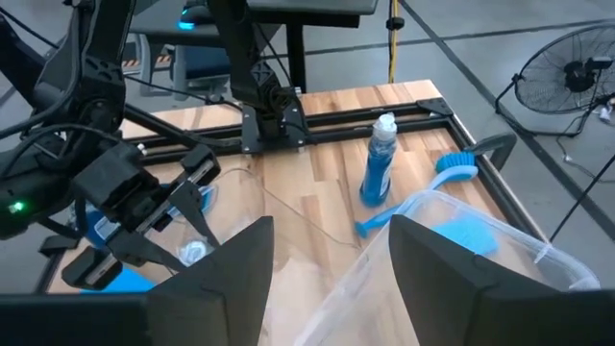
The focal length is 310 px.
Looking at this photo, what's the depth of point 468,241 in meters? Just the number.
0.466
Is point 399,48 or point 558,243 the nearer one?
point 558,243
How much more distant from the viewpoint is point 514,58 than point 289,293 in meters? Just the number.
1.983
